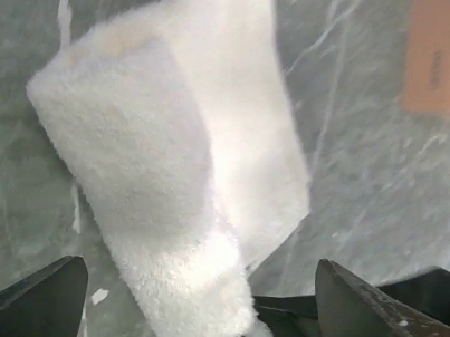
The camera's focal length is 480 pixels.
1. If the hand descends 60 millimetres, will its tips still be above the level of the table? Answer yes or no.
yes
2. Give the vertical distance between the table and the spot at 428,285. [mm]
128
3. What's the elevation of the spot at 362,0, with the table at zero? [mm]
0
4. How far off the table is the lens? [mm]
199
